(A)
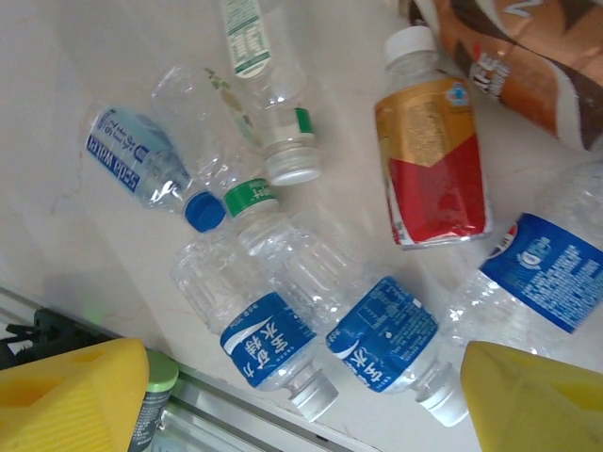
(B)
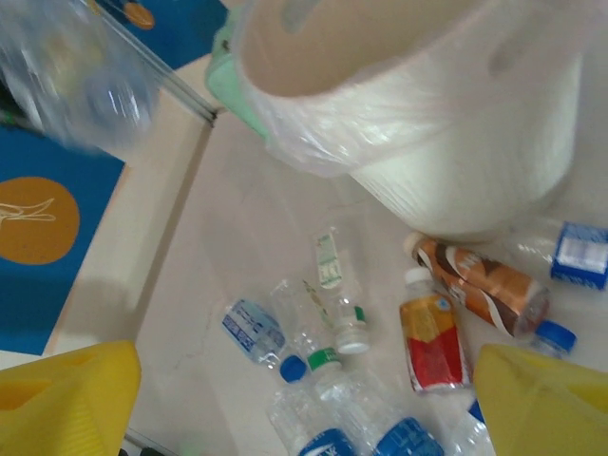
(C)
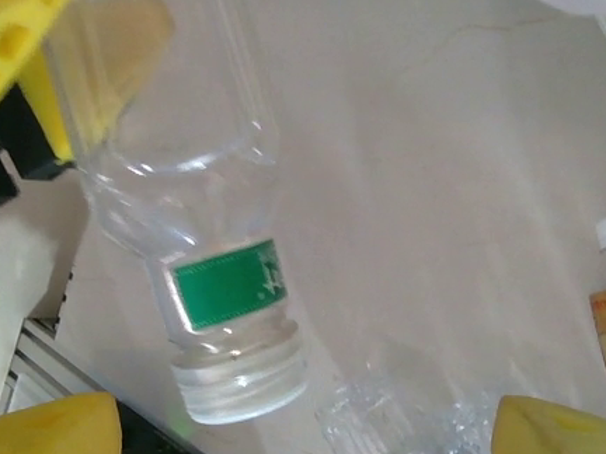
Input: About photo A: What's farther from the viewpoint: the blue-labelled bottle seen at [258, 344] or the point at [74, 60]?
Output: point at [74, 60]
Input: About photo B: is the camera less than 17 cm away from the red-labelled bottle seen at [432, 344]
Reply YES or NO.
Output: NO
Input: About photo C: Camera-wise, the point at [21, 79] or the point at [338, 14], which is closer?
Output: point at [21, 79]
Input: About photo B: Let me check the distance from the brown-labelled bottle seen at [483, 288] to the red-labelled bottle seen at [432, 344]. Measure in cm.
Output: 7.3
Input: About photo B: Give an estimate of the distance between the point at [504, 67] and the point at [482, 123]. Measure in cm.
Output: 4.1
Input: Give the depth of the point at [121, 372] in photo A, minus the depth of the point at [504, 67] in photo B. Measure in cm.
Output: -13.4
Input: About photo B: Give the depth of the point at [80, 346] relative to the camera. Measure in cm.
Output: 73.1
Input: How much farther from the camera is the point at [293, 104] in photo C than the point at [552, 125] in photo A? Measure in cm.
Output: 32.1
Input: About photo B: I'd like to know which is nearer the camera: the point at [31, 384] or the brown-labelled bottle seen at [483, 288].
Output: point at [31, 384]
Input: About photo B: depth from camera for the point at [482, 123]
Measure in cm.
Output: 25.0
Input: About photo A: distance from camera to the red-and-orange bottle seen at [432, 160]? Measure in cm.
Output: 20.4
